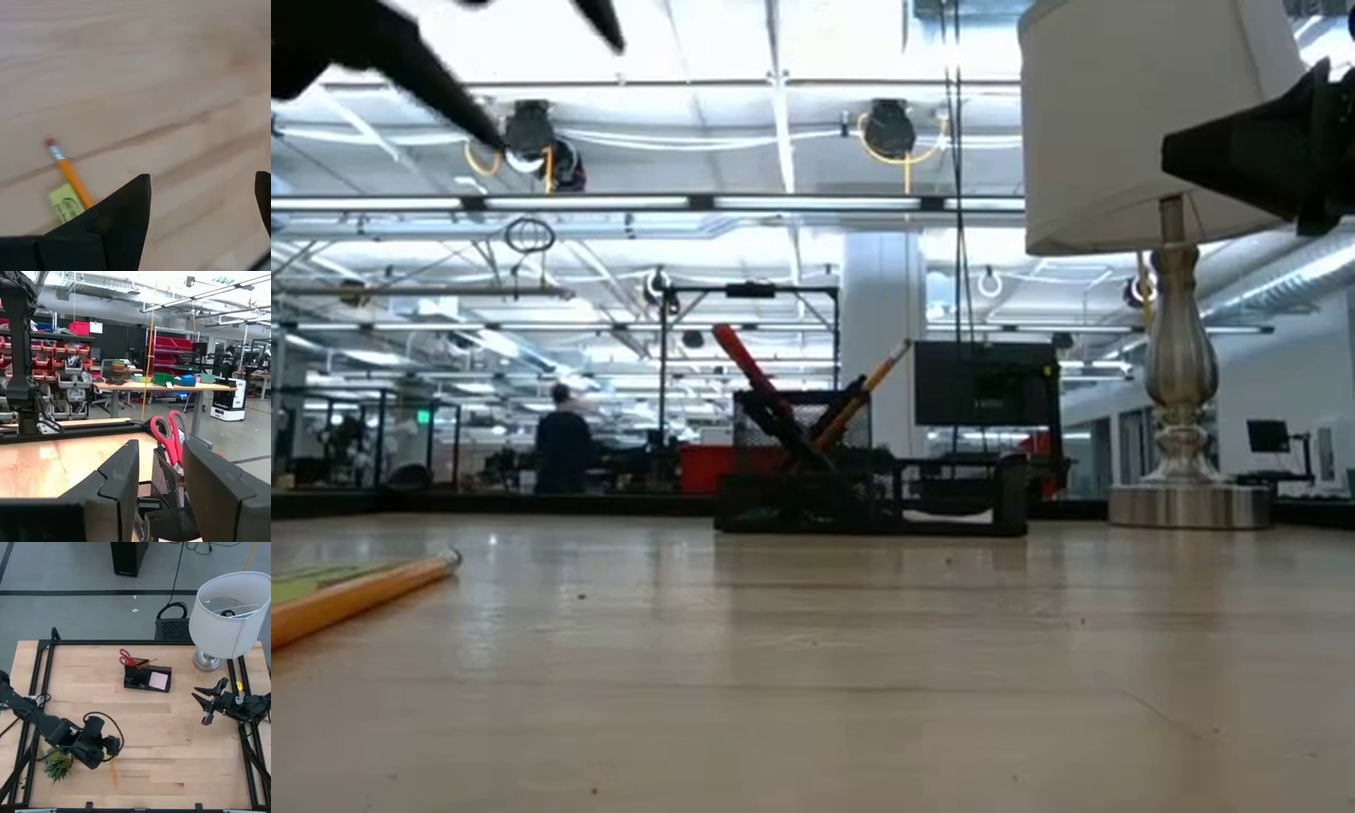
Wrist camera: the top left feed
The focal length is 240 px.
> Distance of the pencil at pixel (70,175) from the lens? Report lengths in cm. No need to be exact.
Around 23 centimetres.
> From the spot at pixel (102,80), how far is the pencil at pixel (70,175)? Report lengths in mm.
Around 92 millimetres.
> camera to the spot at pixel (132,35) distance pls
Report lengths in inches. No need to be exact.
Around 10 inches.
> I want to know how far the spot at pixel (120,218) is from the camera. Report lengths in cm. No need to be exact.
Around 7 centimetres.
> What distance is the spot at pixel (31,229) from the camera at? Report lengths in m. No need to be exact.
Around 0.22 metres.
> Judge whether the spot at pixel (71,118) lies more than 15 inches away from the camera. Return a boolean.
False
